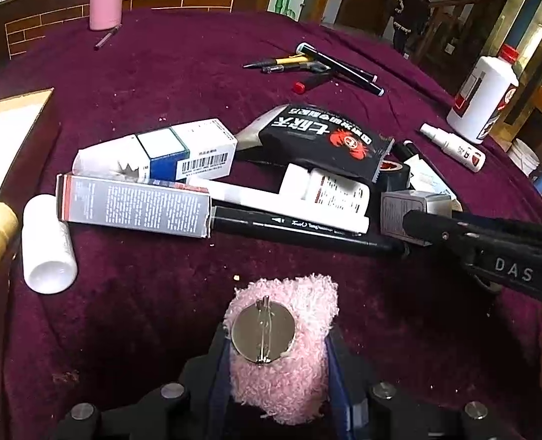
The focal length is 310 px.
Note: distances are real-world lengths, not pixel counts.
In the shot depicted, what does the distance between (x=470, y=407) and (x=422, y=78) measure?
724 millimetres

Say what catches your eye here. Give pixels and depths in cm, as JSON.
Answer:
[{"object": "fluffy pink brooch", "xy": [282, 371], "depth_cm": 9.6}, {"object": "white bottle", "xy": [47, 251], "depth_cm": 13.4}]

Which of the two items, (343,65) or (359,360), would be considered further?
(343,65)

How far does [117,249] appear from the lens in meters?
0.176

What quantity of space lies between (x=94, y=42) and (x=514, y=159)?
9.023ft

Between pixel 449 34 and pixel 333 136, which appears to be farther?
pixel 449 34

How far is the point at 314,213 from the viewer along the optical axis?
0.202 meters

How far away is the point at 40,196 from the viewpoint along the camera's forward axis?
15.8 centimetres

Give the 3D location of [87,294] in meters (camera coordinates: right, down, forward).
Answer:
(-0.105, 0.040, 0.150)

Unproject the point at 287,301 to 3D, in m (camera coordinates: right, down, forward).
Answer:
(0.006, 0.031, 0.113)

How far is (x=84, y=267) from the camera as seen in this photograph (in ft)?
0.525

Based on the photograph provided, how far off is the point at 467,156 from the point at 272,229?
0.314 meters

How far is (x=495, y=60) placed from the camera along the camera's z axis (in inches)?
13.52

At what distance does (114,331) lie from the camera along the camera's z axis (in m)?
0.141

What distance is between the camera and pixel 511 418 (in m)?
0.143

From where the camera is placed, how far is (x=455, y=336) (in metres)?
0.184

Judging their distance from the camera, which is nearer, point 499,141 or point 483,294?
point 483,294

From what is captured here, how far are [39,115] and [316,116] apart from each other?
0.727 ft
